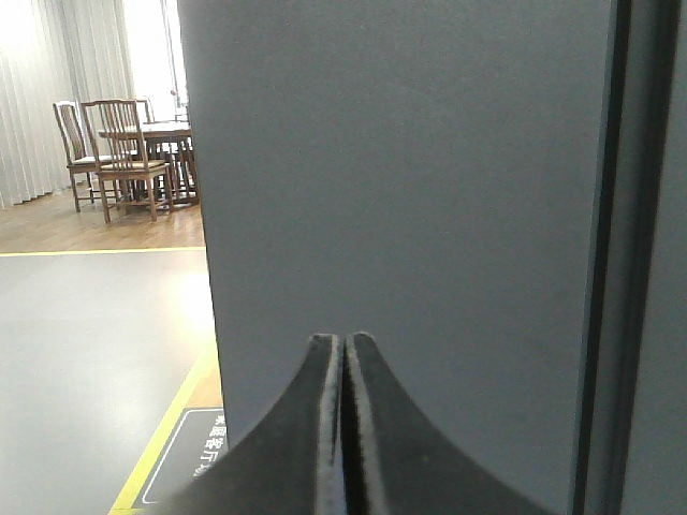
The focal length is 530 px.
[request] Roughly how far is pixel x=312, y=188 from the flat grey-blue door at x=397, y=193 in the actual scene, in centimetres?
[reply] The distance is about 7.9cm.
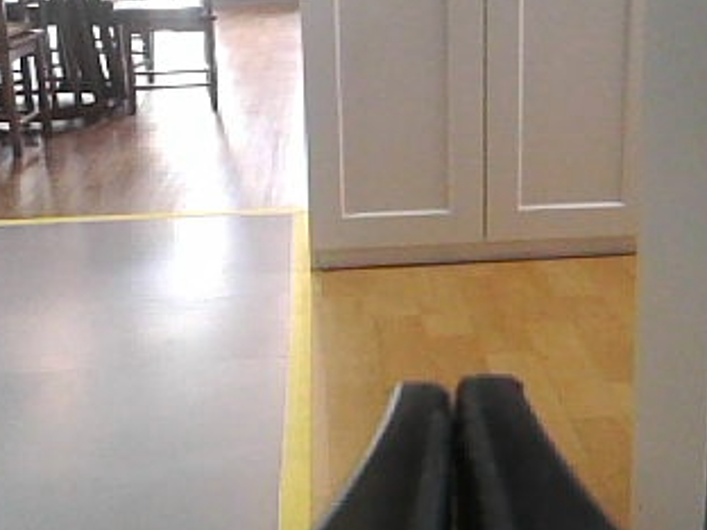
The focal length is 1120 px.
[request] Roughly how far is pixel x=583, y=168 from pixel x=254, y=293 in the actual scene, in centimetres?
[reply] The distance is about 79.8cm.
